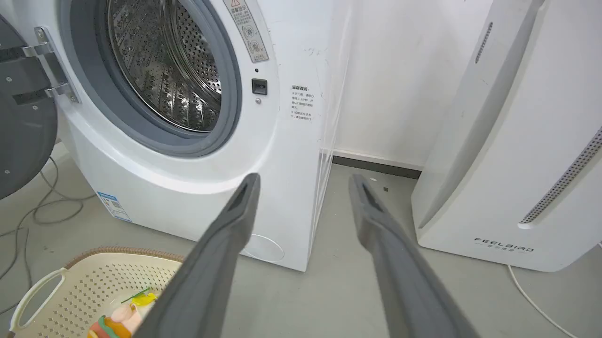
How far is the plush toy seen at column 120, row 322 located from pixel column 299, row 243?
38.2 cm

depth from camera for the plush toy seen at column 120, row 322
43.1 cm

How much distance separates the camera from pixel column 247, row 27?
29.4 cm

Estimate depth: pixel column 509, row 44.
37.5 cm

